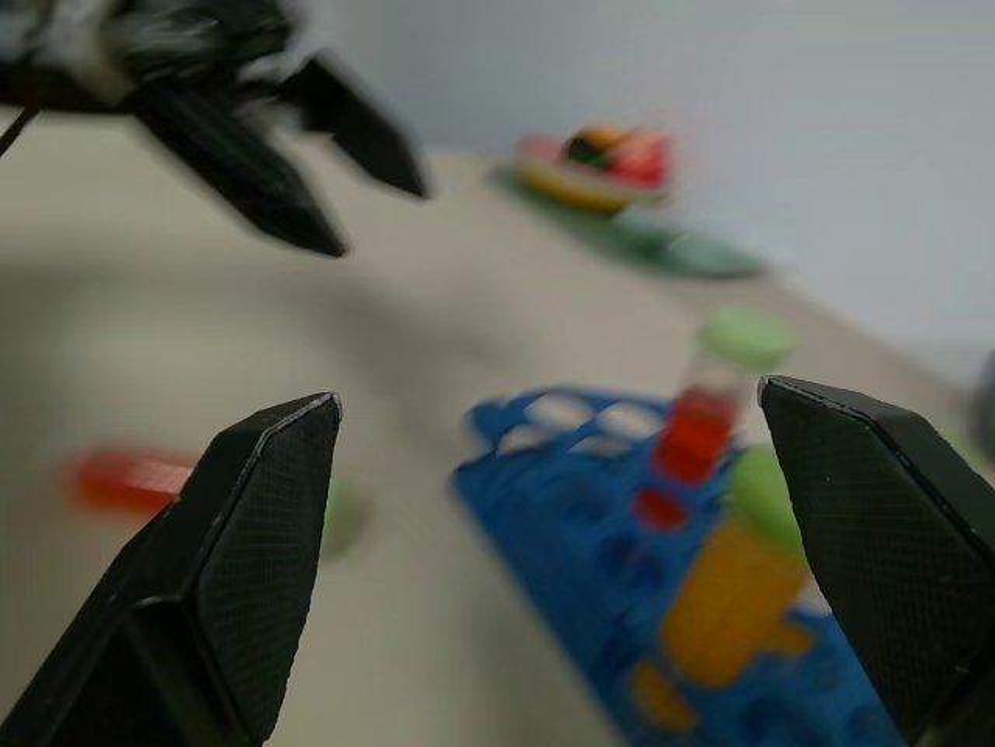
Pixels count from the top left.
### Let's figure out how wide the green cap @ x=743, y=335 is. Roughly is fine.
3 centimetres.

### Please tell me the depth of the green cap @ x=743, y=335 as seen from the camera. Roughly is fine.
23 centimetres.

